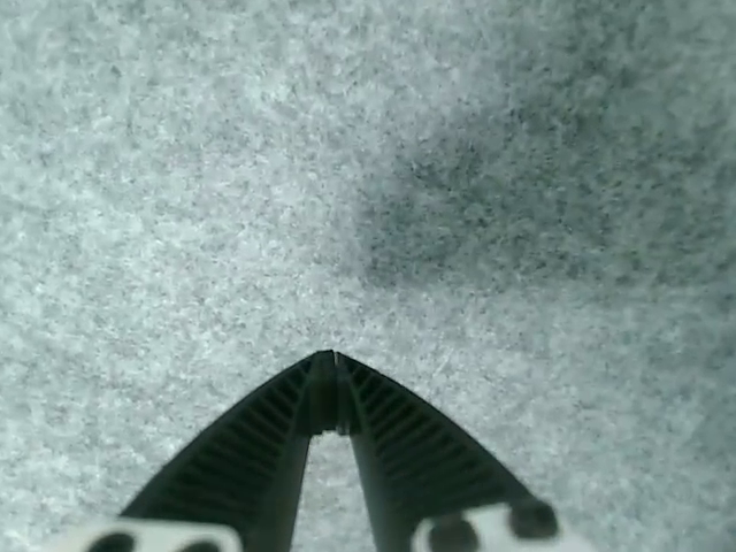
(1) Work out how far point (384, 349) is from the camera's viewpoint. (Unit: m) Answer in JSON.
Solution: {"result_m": 0.154}
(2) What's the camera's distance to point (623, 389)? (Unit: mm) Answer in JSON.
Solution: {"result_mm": 160}
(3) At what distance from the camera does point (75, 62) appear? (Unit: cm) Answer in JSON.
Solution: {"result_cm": 12.4}
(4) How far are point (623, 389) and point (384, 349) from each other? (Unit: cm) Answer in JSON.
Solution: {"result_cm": 7.5}
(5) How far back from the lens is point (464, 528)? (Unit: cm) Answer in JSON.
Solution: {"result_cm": 7.3}
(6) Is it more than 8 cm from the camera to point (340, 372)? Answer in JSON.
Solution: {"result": true}
